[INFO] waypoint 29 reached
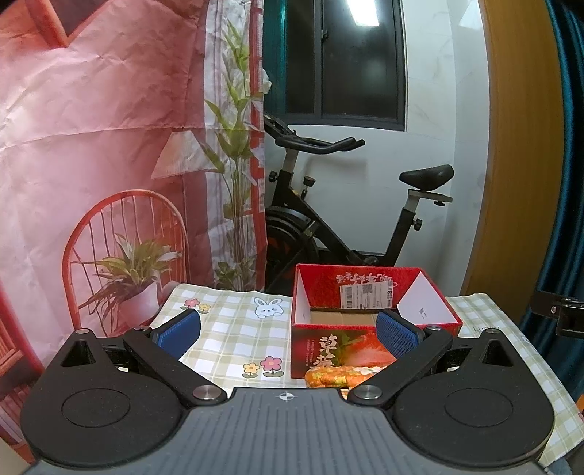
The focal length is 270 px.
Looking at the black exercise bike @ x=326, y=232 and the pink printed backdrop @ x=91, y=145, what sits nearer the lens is the pink printed backdrop.
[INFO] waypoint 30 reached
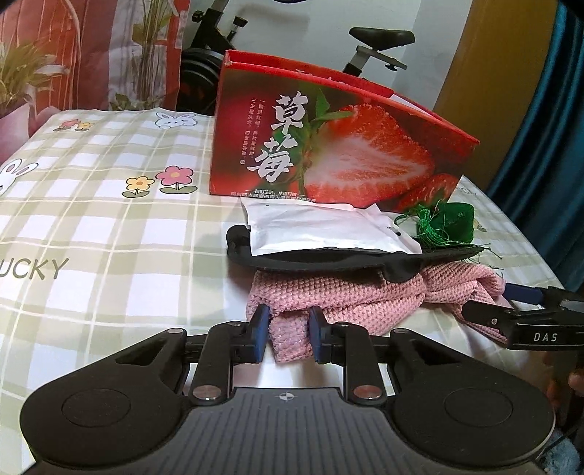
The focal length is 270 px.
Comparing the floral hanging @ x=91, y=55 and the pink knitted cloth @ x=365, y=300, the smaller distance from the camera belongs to the pink knitted cloth.
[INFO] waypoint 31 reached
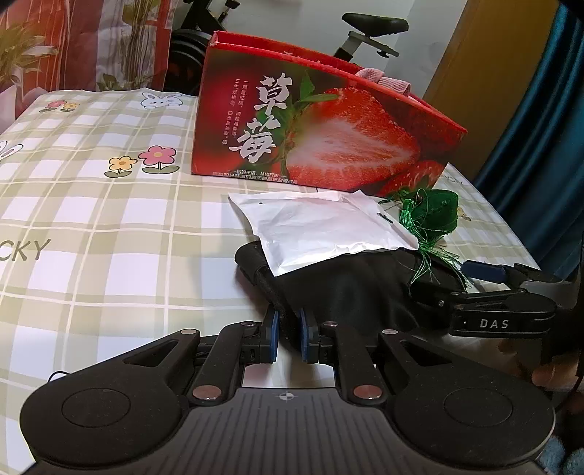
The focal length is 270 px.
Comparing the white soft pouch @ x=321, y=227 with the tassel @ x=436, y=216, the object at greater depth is the tassel.
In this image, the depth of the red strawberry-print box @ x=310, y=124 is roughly 23.3 cm.
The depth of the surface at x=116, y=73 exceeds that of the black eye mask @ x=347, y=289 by 35.0 cm.
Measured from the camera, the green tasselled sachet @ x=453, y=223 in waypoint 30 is 25.2 cm away.
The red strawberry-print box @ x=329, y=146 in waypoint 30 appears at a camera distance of 24.2 cm.
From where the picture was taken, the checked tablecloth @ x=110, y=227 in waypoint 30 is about 19.4 cm away.
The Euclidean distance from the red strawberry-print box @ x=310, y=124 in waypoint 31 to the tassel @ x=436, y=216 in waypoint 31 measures 16.1 cm.
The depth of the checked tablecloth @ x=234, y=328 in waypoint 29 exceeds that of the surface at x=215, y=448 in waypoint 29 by 54.9 cm.
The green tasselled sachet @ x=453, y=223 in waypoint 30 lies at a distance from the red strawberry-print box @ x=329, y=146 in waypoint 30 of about 15.4 cm.
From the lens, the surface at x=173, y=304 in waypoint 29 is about 66.2 cm away.
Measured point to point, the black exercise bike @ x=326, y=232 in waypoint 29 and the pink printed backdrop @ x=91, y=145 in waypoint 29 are 104.5 cm apart.
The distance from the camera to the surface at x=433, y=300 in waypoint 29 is 50.7 cm.
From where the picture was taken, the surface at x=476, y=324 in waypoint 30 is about 20.2 cm away.
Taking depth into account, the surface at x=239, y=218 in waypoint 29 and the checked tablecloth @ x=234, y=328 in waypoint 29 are 54.0 cm apart.
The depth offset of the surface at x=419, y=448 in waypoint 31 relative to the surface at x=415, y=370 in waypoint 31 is -2.6 cm.
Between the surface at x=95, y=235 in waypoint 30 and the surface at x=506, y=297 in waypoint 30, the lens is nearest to the surface at x=95, y=235 in waypoint 30.
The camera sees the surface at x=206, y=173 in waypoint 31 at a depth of 25.0 cm.
